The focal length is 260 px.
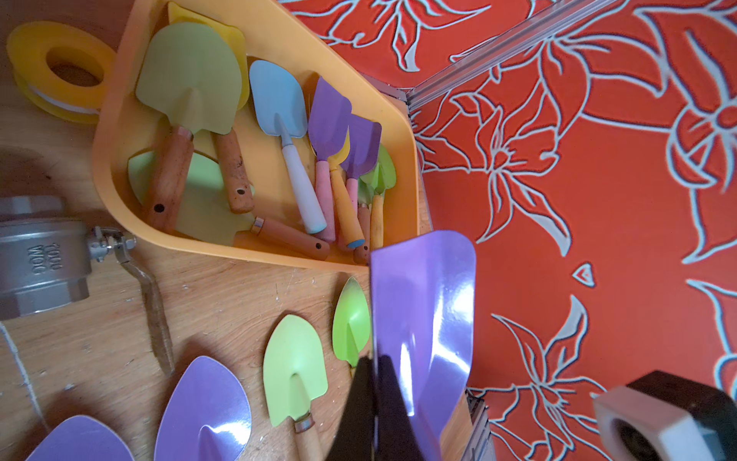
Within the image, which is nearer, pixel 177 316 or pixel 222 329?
pixel 177 316

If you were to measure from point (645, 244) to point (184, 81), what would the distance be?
0.673m

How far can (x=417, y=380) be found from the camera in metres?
0.116

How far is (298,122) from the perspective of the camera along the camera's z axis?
321 millimetres

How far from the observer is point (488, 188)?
1.897 feet

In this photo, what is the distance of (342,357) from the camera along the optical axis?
342 millimetres

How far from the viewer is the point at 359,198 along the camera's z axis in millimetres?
389

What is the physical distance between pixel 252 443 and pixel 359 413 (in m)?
0.264

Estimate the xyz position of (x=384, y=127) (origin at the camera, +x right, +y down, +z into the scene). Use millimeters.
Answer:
(19, -150, 435)

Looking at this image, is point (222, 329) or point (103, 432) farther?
point (222, 329)

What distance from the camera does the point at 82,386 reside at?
17.9 centimetres

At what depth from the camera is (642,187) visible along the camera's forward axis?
426 millimetres

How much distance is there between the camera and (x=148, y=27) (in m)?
0.191

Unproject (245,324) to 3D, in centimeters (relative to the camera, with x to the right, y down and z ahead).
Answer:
(-13.0, 9.6, 26.2)

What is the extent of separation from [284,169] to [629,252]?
576 mm

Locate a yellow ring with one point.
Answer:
(59, 75)

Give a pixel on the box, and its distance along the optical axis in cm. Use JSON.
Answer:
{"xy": [280, 39], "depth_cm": 28.2}

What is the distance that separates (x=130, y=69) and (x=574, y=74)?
0.618 metres

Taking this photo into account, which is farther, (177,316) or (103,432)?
(177,316)
